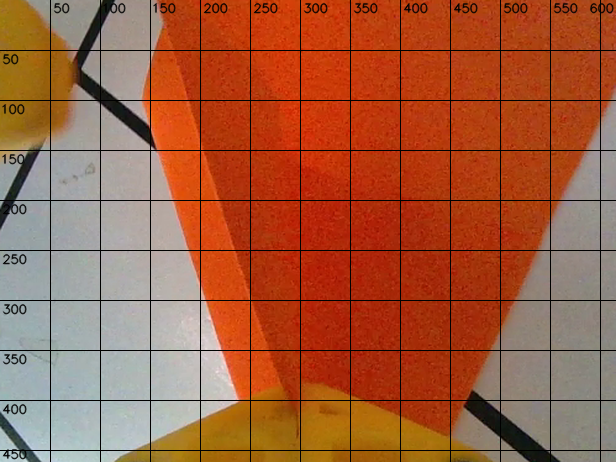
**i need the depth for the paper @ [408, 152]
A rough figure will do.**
99 mm

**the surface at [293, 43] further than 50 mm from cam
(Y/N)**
Y

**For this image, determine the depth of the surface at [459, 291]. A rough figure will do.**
97 mm

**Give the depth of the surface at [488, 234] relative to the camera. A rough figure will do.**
95 mm

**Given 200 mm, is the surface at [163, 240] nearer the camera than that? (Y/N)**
Y

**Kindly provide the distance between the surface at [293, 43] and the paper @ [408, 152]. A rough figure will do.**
35 mm

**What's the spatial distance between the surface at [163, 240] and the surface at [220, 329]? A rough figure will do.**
27 mm

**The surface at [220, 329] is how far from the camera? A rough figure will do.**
116 mm

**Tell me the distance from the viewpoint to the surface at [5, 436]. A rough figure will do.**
143 mm

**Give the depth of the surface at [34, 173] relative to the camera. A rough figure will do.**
135 mm

